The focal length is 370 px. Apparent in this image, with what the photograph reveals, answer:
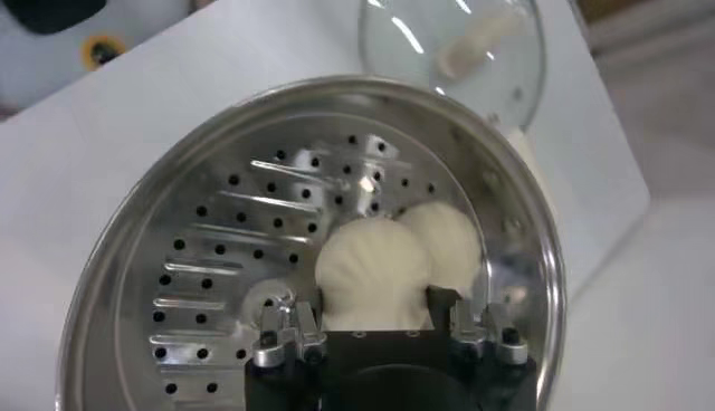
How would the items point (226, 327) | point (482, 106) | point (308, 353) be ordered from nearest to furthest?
point (308, 353)
point (226, 327)
point (482, 106)

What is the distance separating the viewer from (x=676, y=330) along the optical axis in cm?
46.4

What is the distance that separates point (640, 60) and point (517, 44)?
0.91 m

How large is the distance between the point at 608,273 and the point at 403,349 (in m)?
0.58

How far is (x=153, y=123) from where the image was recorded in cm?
35.2

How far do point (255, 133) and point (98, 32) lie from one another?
0.76 meters

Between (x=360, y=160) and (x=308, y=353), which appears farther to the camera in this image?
(x=360, y=160)

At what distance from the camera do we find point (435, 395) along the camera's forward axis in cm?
12.6

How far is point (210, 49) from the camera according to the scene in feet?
1.21

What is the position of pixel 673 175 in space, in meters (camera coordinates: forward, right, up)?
(0.676, 0.581, 0.068)

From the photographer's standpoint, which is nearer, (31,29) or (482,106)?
(482,106)

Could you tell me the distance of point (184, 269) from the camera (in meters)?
0.23

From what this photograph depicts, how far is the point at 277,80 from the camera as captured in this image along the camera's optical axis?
1.299 ft

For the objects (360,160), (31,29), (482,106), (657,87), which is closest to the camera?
(360,160)

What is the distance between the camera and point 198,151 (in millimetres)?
174

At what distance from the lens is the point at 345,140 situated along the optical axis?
0.883 ft

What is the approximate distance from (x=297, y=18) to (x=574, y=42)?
1.395 ft

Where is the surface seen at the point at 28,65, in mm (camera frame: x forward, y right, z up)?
(720, -654, 290)

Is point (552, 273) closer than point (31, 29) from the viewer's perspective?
Yes

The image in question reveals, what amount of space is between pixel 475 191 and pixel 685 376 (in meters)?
0.37

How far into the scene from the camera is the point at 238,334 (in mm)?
247

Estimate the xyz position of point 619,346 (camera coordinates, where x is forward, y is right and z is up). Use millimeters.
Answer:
(487, 347, -180)

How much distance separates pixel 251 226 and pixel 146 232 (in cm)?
6.2
